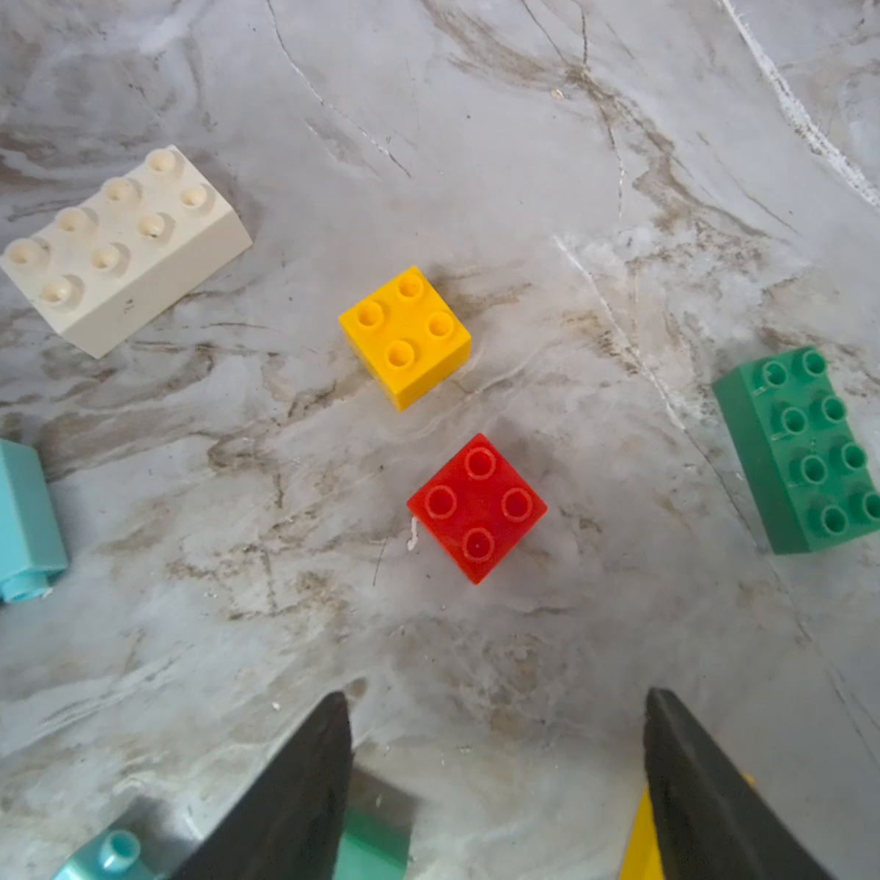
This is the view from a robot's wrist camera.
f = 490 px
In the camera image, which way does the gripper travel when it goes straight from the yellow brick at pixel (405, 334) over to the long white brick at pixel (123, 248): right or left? Left.
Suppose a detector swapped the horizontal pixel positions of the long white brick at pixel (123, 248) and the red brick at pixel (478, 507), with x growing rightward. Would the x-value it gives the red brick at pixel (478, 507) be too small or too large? Too small.
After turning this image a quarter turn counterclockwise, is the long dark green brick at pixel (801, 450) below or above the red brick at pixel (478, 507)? Above.
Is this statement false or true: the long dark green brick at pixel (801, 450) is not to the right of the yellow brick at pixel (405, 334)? False.
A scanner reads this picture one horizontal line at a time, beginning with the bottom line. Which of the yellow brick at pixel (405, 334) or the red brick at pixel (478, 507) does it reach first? The red brick.
